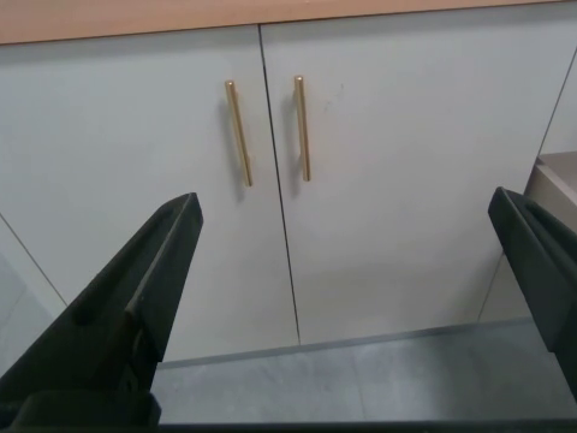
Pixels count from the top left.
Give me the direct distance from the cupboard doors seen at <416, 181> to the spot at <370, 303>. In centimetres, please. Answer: about 29.6 cm
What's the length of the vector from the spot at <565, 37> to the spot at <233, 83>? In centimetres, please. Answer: about 41.1 cm
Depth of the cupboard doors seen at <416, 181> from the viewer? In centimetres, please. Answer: about 59.2 cm
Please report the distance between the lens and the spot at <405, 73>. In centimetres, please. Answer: about 48.2 cm
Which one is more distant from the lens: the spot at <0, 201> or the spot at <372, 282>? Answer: the spot at <372, 282>
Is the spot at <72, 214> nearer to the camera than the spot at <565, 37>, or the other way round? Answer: the spot at <565, 37>
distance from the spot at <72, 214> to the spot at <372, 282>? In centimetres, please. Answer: about 49.6 cm
